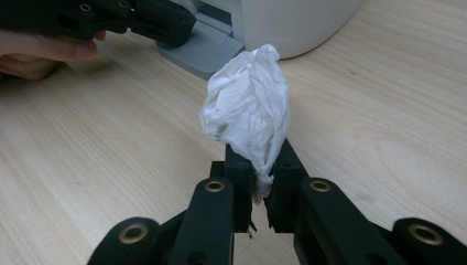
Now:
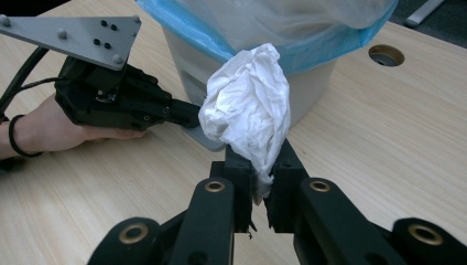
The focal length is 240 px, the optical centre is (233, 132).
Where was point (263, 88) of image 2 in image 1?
moved
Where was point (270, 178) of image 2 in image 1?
on the gripper
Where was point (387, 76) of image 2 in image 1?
out of view
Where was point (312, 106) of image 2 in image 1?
[355, 10]
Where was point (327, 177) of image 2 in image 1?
[398, 103]
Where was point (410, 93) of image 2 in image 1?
out of view
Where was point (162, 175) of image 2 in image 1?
[130, 119]
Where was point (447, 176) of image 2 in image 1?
out of view
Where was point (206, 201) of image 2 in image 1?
on the gripper
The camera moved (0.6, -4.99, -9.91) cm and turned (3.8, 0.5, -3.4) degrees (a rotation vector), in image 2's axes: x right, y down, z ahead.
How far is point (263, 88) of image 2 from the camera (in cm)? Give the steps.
In image 1: it moved, so can't triangulate
Depth: about 8.9 cm
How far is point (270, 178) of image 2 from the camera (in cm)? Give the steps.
In image 1: it moves with the camera, so can't triangulate
Depth: about 8.3 cm
